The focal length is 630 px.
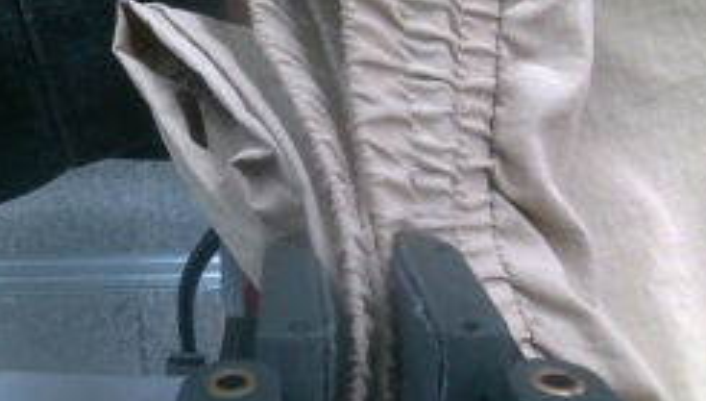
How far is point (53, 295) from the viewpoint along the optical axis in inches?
41.88

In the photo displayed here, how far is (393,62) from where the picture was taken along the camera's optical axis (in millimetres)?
142

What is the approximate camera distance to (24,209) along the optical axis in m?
1.204

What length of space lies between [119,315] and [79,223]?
245 millimetres

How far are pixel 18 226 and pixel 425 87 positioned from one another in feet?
4.020

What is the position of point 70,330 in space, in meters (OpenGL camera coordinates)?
(-0.484, -0.222, -1.022)

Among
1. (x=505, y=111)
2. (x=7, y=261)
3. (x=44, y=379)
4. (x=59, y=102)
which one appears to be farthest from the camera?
(x=7, y=261)

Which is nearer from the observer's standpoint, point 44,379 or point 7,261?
point 44,379

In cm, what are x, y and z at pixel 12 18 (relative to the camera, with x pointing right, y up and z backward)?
(-10.0, 5.3, -17.9)

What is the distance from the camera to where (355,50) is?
0.139m

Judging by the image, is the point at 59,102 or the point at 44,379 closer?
the point at 59,102

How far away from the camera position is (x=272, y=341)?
0.076m

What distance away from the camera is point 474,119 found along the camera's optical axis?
148 millimetres

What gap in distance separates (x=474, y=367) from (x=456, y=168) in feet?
0.224

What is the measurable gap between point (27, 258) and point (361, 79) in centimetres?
115.7

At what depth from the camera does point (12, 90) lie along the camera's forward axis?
0.624 ft

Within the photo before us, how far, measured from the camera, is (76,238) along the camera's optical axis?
1.171 meters

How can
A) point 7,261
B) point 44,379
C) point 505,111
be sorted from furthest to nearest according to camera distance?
point 7,261 → point 44,379 → point 505,111

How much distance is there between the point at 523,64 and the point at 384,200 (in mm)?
58

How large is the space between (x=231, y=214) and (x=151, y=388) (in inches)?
5.32

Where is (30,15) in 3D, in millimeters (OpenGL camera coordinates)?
(-96, 55, -181)

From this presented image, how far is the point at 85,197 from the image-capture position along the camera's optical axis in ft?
4.117
